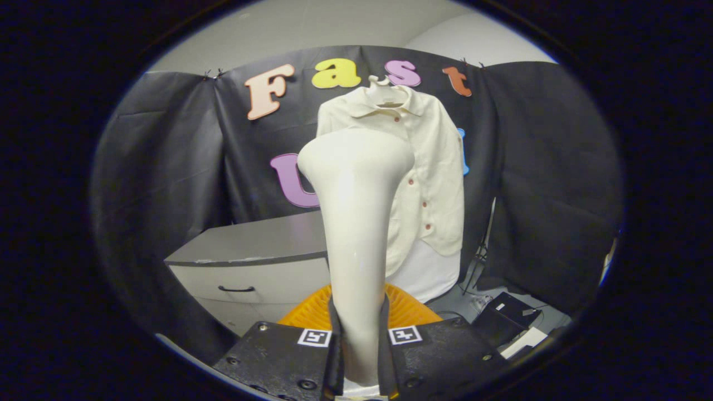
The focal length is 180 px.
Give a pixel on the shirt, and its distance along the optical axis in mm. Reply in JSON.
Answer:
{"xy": [423, 167], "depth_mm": 472}

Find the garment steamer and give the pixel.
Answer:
[356, 223]

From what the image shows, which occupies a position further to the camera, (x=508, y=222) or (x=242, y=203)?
(x=508, y=222)

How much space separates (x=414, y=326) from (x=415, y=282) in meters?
0.524

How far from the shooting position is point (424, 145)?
46.2cm

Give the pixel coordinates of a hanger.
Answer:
(384,89)

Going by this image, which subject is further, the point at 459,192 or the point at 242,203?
the point at 242,203

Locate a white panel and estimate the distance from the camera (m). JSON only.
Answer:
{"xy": [429, 273], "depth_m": 0.529}

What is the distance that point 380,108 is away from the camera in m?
0.408

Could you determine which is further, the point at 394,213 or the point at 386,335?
the point at 394,213

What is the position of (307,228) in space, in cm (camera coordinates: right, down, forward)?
(-13.9, 6.2, 46.0)

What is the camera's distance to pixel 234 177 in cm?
66.6

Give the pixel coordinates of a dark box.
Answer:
(504, 317)

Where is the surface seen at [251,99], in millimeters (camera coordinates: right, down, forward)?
(-514, -584, 588)

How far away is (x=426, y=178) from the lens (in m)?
0.480

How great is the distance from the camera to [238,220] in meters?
0.714

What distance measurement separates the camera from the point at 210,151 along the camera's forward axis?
53.5 cm

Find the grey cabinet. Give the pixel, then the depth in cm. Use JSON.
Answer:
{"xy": [251, 262], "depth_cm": 29.6}

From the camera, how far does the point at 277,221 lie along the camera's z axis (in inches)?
21.86

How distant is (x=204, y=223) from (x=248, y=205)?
0.255 m

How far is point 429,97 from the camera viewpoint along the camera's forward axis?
457mm

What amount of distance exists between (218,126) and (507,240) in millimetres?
1890

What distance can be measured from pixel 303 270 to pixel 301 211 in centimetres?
55.9
